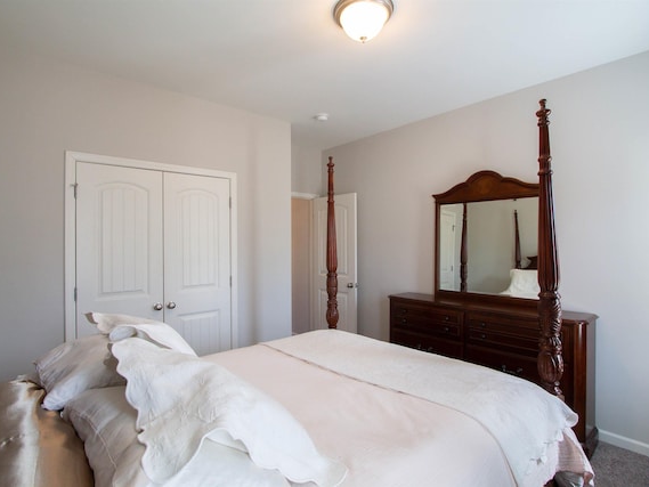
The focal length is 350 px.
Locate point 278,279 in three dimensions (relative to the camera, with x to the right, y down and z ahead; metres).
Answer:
(-0.47, 0.38, 3.57)

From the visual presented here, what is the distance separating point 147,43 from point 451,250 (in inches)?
116

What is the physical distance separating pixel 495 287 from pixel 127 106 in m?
3.39

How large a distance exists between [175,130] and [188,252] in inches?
40.9

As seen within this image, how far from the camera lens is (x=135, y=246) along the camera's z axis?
2678 mm

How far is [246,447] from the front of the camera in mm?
756

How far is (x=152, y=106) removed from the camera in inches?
110

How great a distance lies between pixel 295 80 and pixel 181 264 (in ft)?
5.81

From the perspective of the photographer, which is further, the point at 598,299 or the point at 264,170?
the point at 264,170

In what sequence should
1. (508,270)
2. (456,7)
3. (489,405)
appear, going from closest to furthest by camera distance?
(489,405) → (456,7) → (508,270)

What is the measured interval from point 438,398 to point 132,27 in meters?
2.56

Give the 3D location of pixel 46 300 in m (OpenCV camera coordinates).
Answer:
(-1.89, 0.39, 2.31)

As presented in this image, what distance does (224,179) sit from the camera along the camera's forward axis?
3.19m

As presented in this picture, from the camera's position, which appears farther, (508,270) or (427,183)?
(427,183)

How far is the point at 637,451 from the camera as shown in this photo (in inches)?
94.2

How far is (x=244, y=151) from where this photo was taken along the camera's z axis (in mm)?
3336

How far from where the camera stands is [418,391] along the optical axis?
146 centimetres

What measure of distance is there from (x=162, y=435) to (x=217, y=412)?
0.14 metres

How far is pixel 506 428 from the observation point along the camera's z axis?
1.26m

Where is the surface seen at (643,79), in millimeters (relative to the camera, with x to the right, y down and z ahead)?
(2159, -1112, 2379)

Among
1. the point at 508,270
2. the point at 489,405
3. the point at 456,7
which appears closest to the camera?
the point at 489,405

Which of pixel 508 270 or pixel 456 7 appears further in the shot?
pixel 508 270

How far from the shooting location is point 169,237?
2847 millimetres
